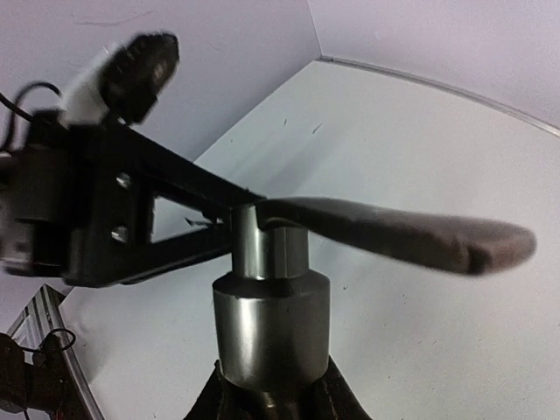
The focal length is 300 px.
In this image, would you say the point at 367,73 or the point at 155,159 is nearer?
the point at 155,159

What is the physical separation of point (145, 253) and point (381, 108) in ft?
1.447

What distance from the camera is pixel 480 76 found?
1.291ft

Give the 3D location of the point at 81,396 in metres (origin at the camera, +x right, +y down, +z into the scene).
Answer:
(-0.259, 0.251, 0.296)

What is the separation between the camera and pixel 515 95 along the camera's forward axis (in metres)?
0.362

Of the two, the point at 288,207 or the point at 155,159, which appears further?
the point at 155,159

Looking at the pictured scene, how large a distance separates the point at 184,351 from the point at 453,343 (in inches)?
11.34

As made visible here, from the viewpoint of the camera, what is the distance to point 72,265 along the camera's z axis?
0.089m

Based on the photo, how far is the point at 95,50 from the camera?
330 millimetres

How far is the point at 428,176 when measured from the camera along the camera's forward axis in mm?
347

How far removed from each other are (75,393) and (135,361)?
11.5 centimetres

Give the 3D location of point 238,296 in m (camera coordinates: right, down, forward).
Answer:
(-0.008, 0.019, 0.066)

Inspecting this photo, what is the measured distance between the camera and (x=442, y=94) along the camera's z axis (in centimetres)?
42.4

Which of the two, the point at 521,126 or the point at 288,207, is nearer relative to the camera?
the point at 288,207

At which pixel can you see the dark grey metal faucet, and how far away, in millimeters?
(271, 325), 65 millimeters

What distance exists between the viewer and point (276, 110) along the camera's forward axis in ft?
1.712

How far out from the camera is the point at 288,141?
1.519 ft

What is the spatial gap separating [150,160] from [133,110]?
4.7cm
